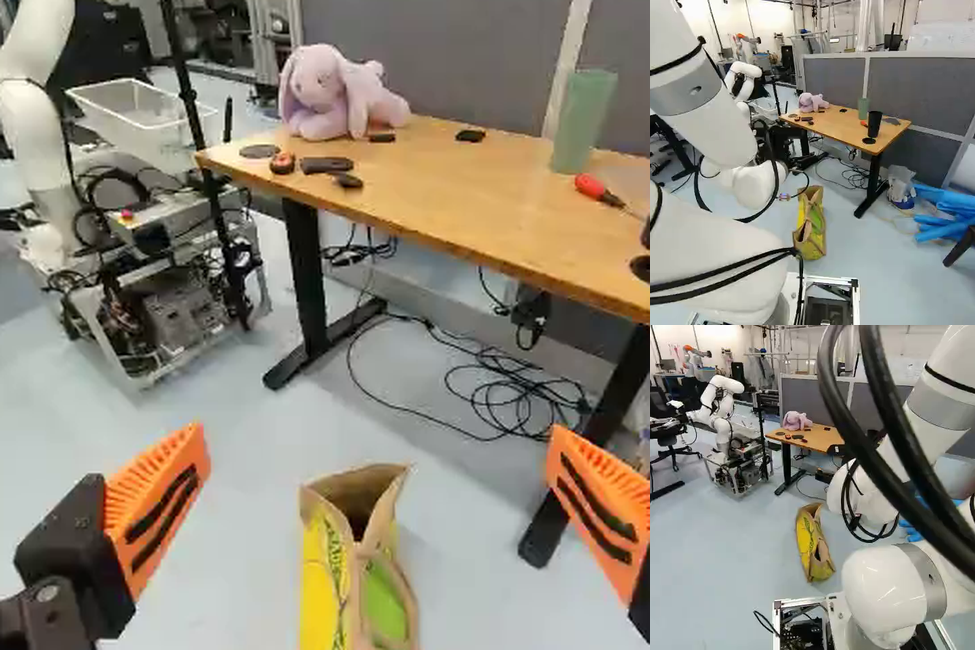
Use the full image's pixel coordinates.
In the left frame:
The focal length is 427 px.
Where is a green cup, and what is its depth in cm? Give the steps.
Location: (582, 122)
Edge pixels: (559, 115), (602, 125)
Apparent size = √((602 - 559)² + (125 - 115)²) = 44 px
Actual size ≈ 8.2 cm
Depth = focal length × actual size / apparent size = 427 × 8.2 / 44 = 79.6 cm
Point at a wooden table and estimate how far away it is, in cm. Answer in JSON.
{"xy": [506, 204], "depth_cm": 73.0}
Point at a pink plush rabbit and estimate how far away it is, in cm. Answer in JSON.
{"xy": [335, 95], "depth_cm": 94.9}
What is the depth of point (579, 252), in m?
0.604
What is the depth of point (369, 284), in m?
1.702
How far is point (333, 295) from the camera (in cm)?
174.3
